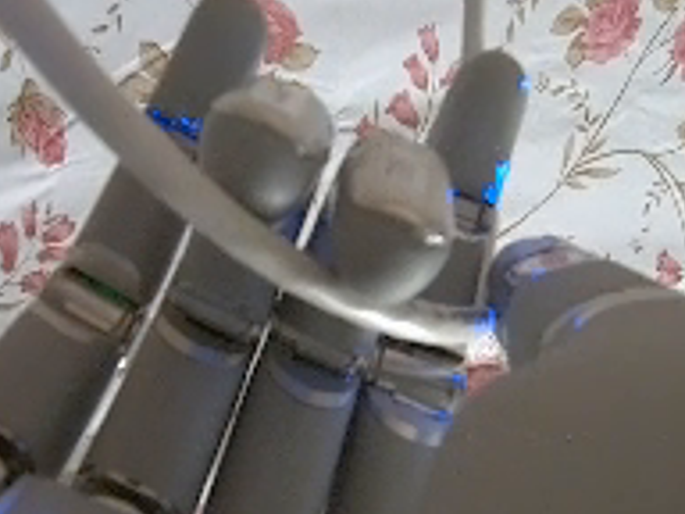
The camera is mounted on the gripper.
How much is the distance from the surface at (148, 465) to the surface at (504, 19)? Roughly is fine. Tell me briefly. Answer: Somewhere around 54 centimeters.
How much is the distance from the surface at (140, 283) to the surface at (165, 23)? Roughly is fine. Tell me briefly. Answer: Somewhere around 42 centimeters.
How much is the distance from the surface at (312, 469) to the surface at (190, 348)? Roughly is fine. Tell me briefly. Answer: Somewhere around 2 centimeters.
